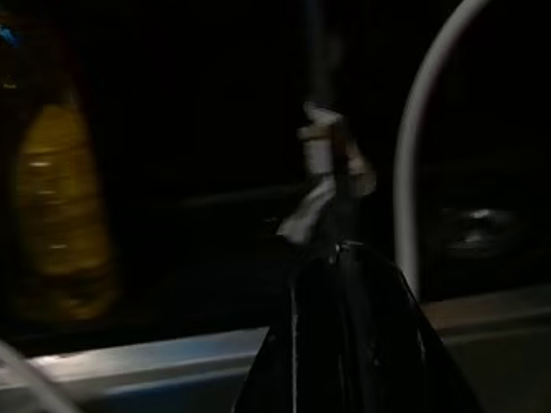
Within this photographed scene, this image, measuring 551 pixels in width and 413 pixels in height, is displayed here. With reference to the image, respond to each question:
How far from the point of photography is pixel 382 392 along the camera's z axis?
0.236ft

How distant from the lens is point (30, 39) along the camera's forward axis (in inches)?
17.02

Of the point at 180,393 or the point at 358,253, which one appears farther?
the point at 180,393

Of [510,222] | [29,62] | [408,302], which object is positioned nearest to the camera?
[408,302]

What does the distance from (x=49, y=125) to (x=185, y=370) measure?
189 millimetres

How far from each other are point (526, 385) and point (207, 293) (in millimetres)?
232

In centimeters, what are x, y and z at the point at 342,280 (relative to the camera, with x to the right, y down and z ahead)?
(0.9, 1.0, 8.8)

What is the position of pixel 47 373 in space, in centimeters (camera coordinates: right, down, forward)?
(-15.3, 11.2, 45.6)

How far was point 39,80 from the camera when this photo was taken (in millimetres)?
443

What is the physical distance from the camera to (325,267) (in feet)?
0.31

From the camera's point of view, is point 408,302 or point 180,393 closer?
point 408,302

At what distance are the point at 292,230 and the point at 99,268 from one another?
149 millimetres

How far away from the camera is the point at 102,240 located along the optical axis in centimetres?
48.7

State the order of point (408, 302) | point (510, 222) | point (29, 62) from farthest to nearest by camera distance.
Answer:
point (510, 222) > point (29, 62) > point (408, 302)

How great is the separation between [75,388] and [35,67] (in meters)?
0.21

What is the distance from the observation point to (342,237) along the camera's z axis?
0.46 m

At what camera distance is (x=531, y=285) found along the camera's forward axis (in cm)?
46.9

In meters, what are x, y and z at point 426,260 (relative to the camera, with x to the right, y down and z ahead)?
(0.110, 0.039, 0.490)

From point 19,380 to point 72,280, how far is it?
7.6 centimetres

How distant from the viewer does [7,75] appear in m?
0.44

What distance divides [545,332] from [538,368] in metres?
0.03

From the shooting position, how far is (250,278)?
0.51 meters
